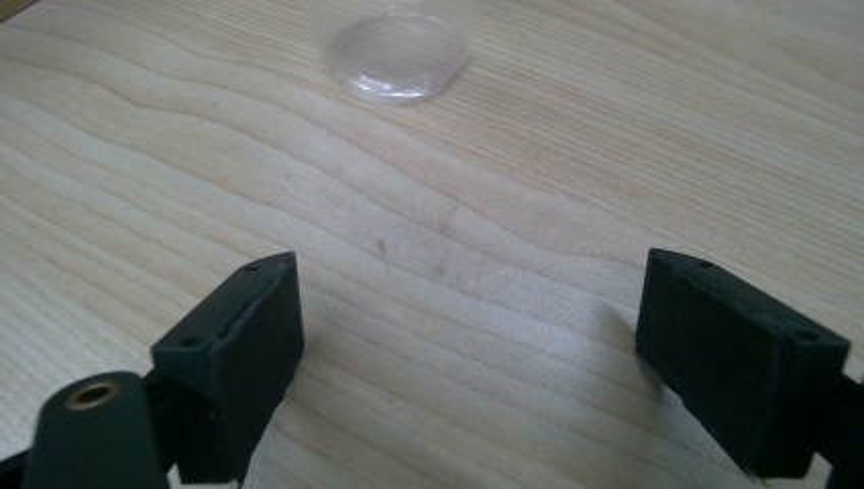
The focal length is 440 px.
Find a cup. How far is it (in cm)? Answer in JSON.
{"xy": [394, 41], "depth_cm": 15.3}
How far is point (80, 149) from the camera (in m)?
0.130
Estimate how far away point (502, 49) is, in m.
0.151
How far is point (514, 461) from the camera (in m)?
0.089
